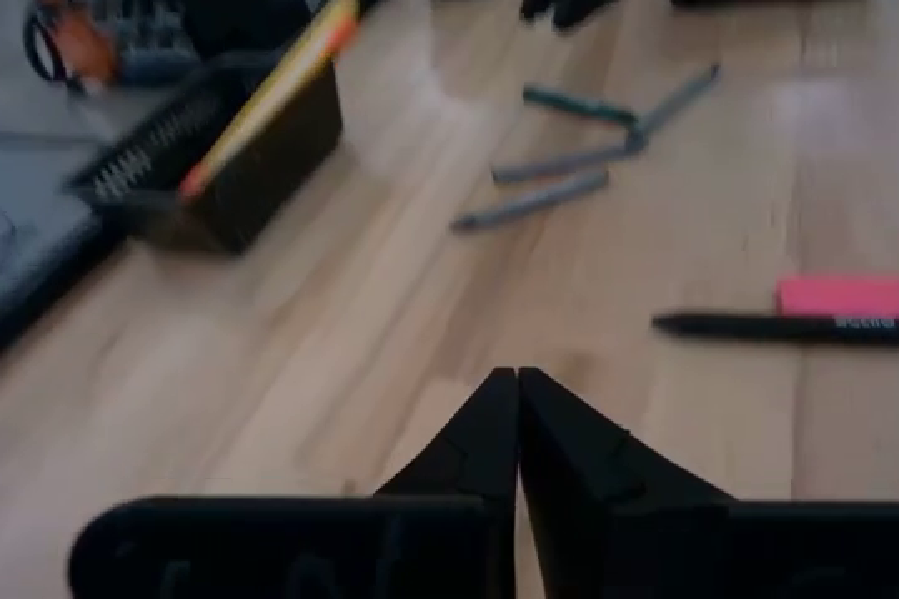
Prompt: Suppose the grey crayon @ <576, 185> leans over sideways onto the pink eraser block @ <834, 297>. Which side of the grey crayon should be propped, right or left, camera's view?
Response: right

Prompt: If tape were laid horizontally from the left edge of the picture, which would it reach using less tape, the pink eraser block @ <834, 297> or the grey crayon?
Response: the grey crayon

